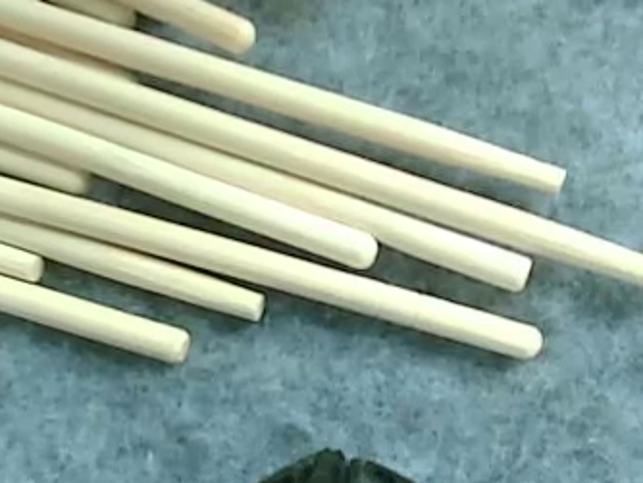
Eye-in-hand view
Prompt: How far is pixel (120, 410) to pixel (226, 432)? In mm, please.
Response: That's roughly 18 millimetres.

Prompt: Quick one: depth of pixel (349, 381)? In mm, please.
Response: About 139 millimetres from the camera.

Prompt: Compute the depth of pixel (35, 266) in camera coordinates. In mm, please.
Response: 146 millimetres, roughly.

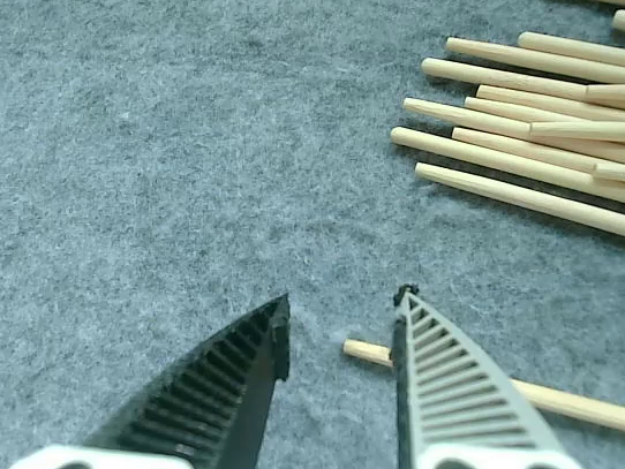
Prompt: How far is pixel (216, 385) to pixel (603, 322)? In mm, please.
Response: That's roughly 109 millimetres.

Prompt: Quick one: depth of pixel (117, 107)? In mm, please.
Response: About 215 millimetres from the camera.

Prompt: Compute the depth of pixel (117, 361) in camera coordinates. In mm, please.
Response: 178 millimetres, roughly.

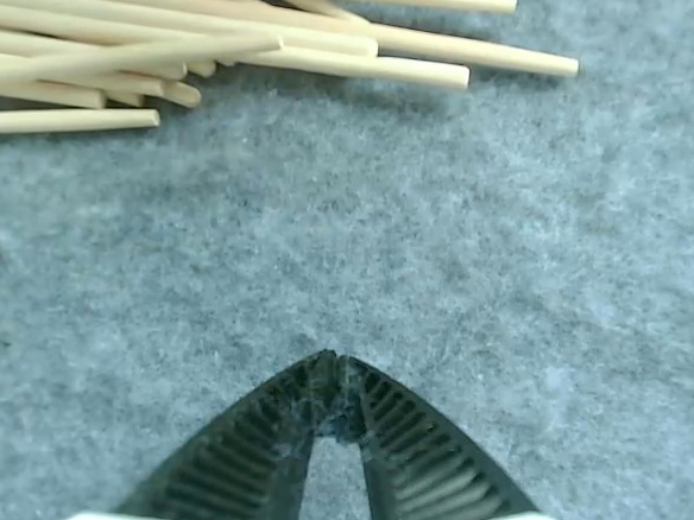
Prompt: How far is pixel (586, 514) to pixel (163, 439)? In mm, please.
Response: That's roughly 106 millimetres.

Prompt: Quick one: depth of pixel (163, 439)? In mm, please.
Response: About 138 millimetres from the camera.

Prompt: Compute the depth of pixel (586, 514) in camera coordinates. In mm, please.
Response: 128 millimetres, roughly.

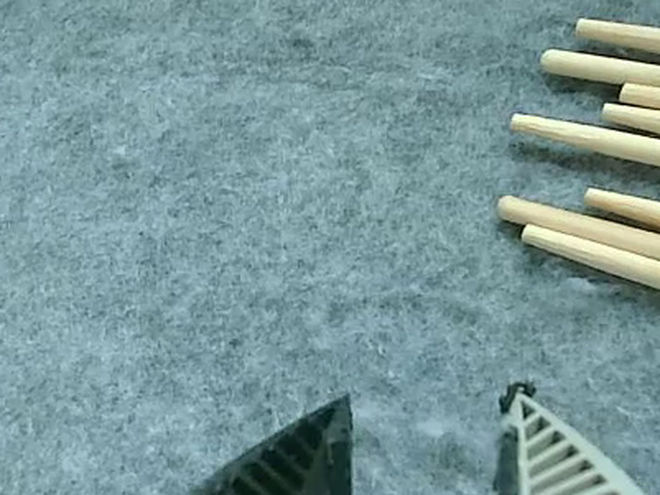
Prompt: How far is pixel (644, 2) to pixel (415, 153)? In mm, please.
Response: That's roughly 67 millimetres.

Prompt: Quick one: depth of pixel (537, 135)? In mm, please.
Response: About 176 millimetres from the camera.

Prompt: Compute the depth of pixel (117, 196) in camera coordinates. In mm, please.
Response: 216 millimetres, roughly.

